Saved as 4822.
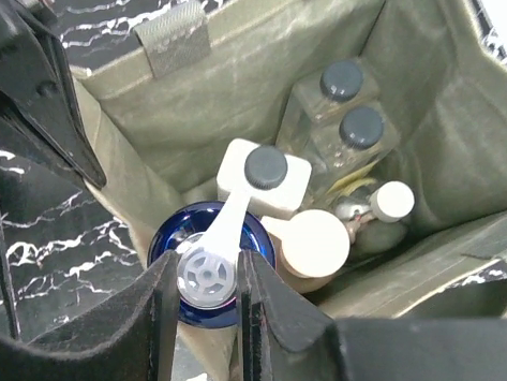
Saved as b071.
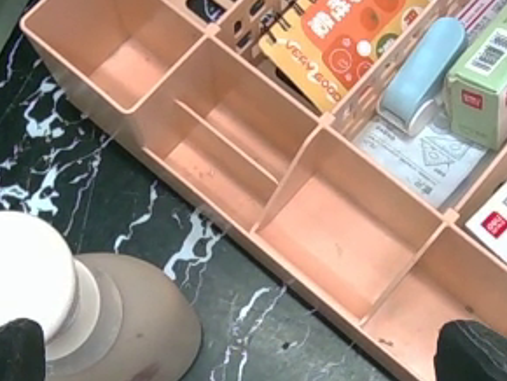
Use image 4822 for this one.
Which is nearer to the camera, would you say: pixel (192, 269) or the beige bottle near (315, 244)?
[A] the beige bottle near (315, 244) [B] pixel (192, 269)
B

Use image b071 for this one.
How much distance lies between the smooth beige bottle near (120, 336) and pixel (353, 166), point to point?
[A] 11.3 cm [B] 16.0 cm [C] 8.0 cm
B

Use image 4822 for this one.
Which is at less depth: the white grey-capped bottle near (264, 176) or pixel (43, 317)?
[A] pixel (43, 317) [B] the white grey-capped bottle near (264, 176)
B

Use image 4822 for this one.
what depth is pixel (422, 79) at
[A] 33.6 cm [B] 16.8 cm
A

